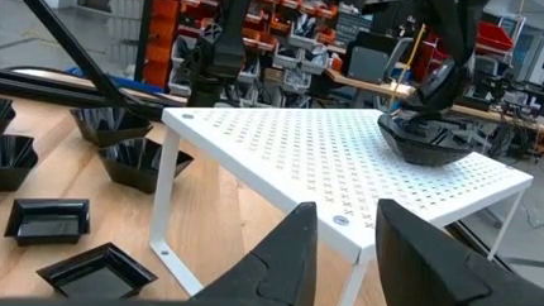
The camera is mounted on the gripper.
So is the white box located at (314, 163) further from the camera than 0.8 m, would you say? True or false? False
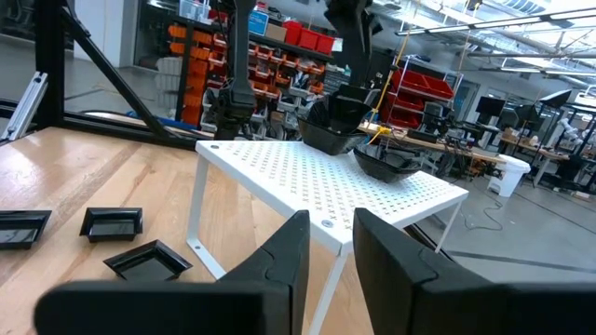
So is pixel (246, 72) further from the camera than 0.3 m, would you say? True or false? True
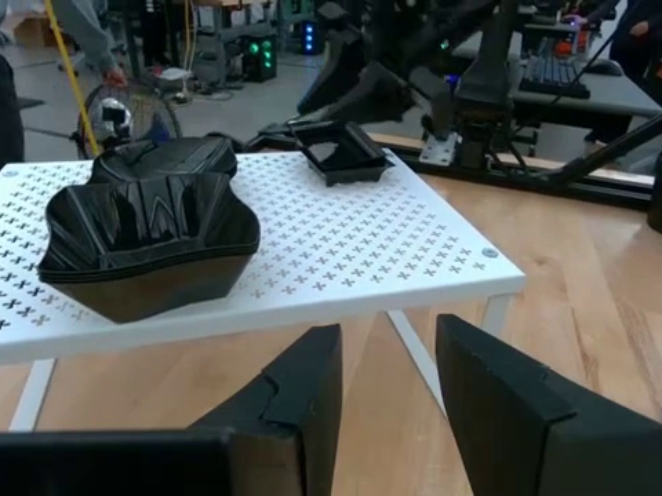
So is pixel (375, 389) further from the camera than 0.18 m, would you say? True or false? True
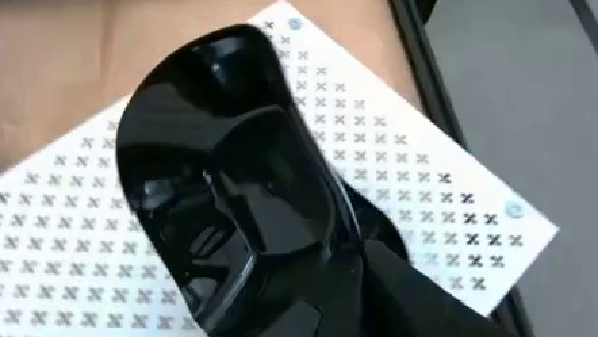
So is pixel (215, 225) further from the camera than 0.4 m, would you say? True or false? False
